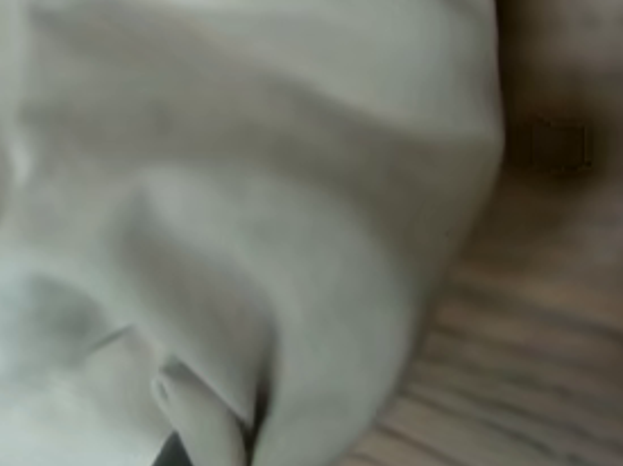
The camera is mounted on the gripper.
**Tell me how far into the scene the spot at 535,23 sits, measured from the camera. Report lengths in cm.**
Approx. 13.8cm

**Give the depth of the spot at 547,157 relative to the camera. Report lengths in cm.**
Approx. 14.1cm

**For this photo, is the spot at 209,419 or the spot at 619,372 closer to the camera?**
The spot at 209,419

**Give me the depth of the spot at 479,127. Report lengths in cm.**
Approx. 13.6cm

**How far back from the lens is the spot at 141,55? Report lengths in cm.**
Approx. 14.9cm

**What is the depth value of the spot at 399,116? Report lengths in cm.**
Approx. 13.8cm

